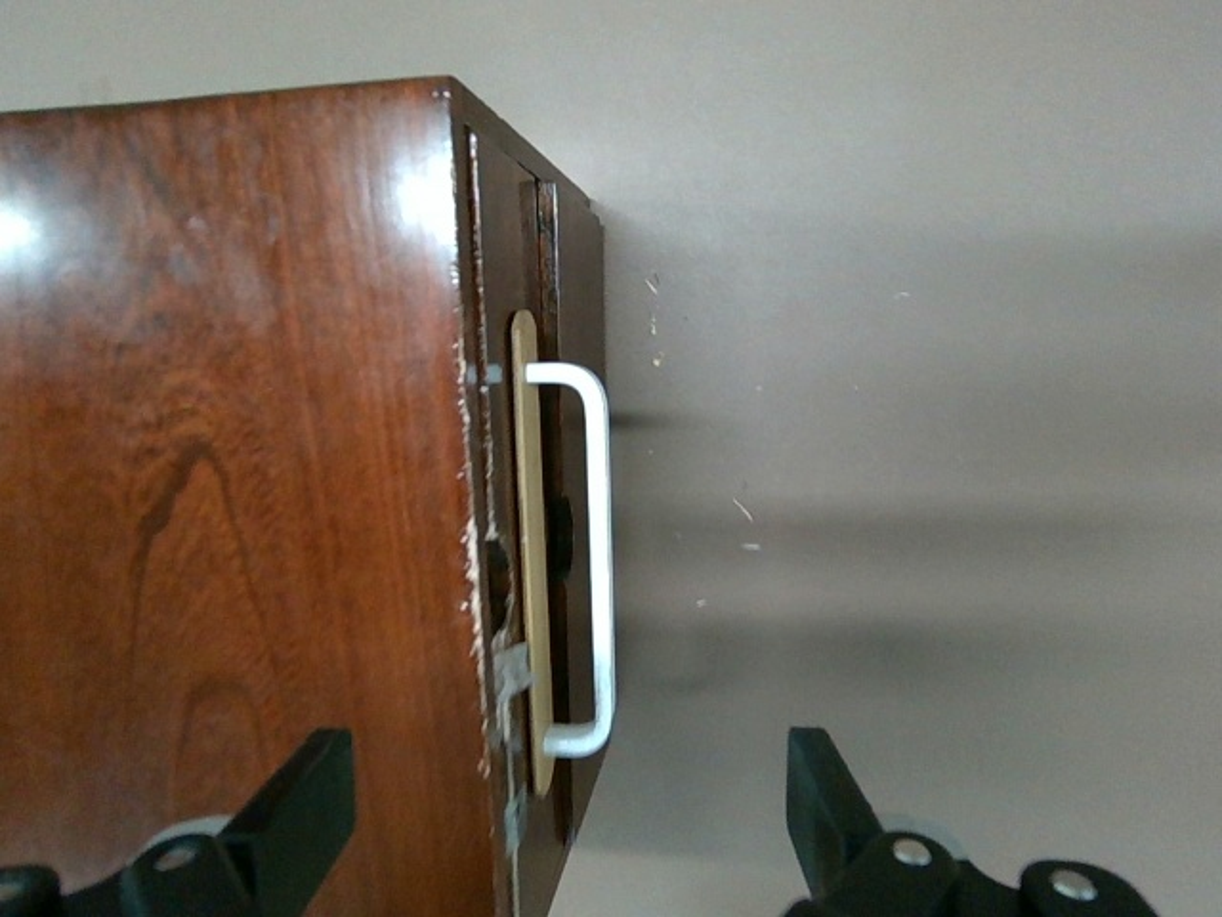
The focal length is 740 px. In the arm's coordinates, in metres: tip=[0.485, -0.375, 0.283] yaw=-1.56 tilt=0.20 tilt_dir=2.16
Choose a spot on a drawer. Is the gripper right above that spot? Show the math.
Drawer: pixel (560, 556)
Spot straight below the gripper: (682, 474)
Offset right in the picture: about -0.044 m
Offset up in the picture: about -0.012 m
Picture right, in the arm's axes = (cos(yaw), sin(yaw)) = (cos(-1.56), sin(-1.56)) = (0.011, -1.000)
Picture up, in the arm's axes = (-sin(yaw), cos(yaw)) = (1.000, 0.011)
Move = offset right * picture right + offset up * picture up = -0.044 * (0.011, -1.000) + (-0.012) * (1.000, 0.011) = (-0.012, 0.044) m
New position = tip + move = (0.485, -0.375) + (-0.012, 0.044) = (0.473, -0.331) m
Length of the move = sqrt((-0.012)^2 + 0.044^2) = 0.046 m
Lined up (within 0.02 m)? 0.046 >= 0.02, so no
